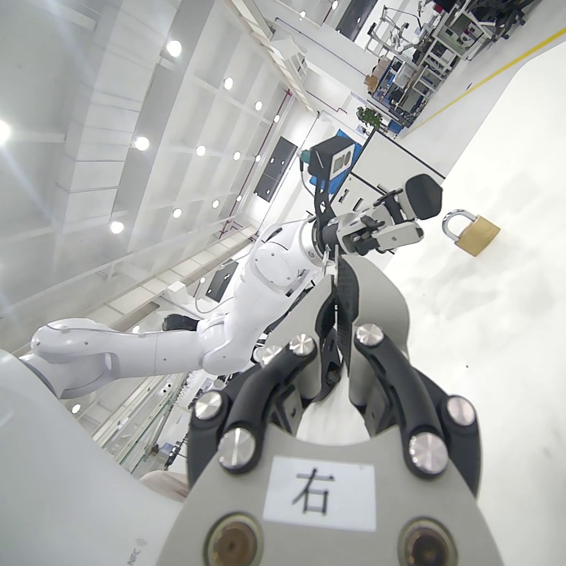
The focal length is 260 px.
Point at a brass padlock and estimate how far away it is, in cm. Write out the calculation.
Position in the image: (479, 231)
Endpoints: (457, 245), (477, 216)
Size in the image = √((477 - 457)² + (245 - 216)²) = 35 px
Real size ≈ 4.1 cm
Distance = focal length · real size / size in the image = 260 · 4.1 / 35 = 30.5 cm
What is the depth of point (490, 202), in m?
0.354
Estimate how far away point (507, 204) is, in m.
0.315
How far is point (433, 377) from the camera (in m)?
0.284
